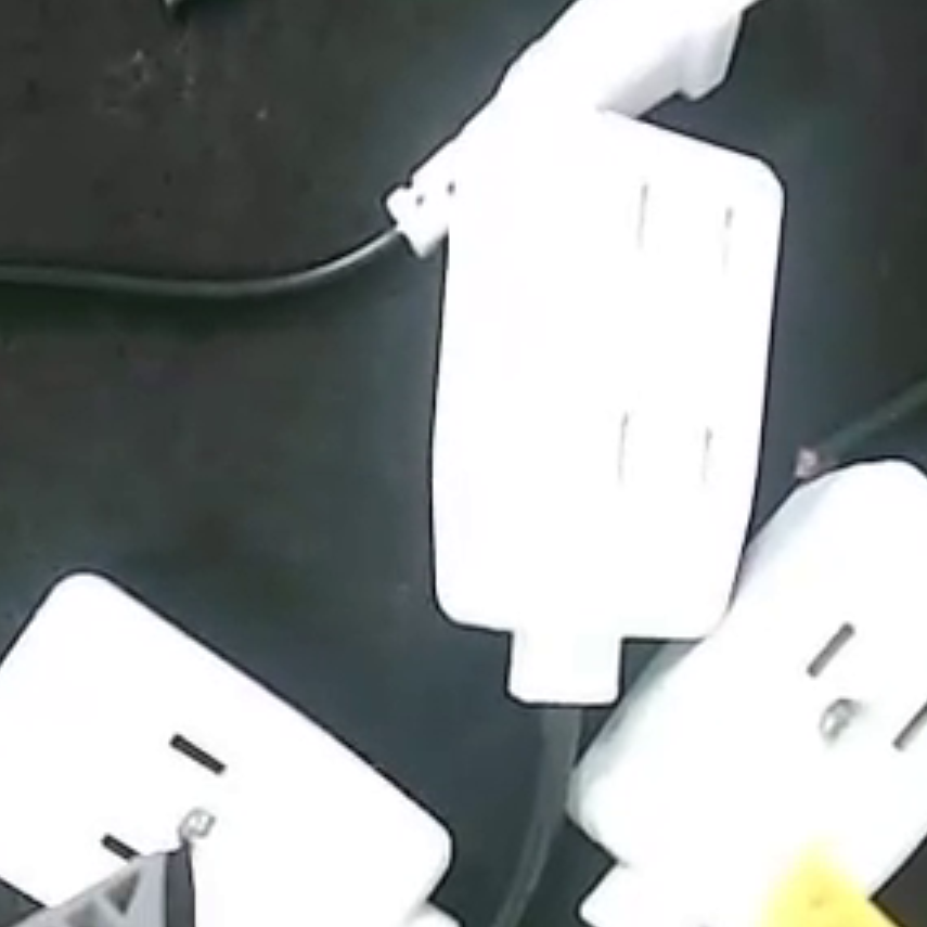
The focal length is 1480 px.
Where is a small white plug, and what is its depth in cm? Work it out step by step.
Pixel: (613, 239)
Opposite edges: (570, 702), (626, 122)
Size in the image = sqrt((626 - 570)^2 + (702 - 122)^2) = 583 px
Physical size ≈ 5.6 cm
Depth = focal length * physical size / size in the image = 1480 * 5.6 / 583 = 14.2 cm
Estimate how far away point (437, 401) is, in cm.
16.3
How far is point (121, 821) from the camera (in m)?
0.143
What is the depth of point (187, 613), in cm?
16.3
